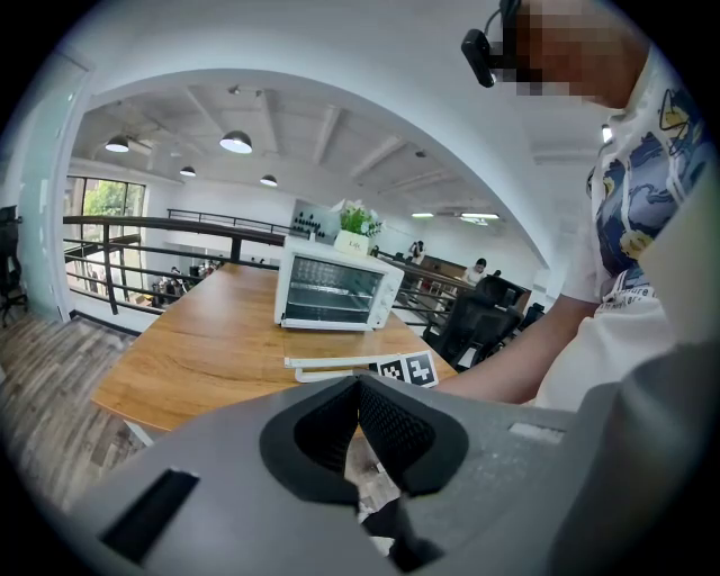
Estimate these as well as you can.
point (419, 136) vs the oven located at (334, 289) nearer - The oven located at (334, 289)
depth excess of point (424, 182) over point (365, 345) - 3.65m
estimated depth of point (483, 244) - 4.77m
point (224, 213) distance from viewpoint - 4.52m
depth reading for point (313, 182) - 5.05m
